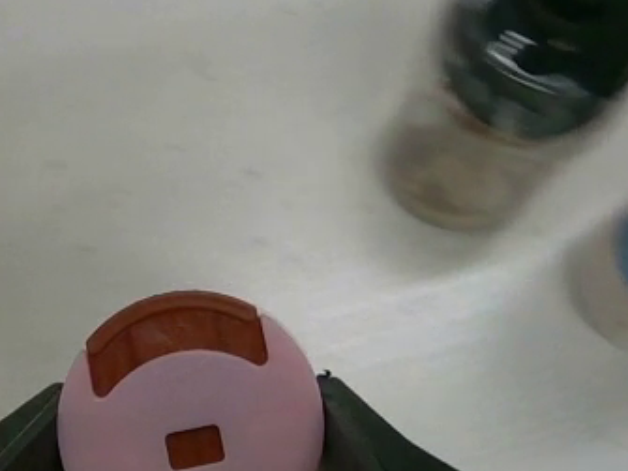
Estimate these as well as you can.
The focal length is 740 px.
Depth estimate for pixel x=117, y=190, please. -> 30.7 cm
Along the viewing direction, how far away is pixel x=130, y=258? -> 29.9 cm
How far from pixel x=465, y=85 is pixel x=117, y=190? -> 15.4 cm
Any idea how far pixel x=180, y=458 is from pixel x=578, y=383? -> 21.6 cm
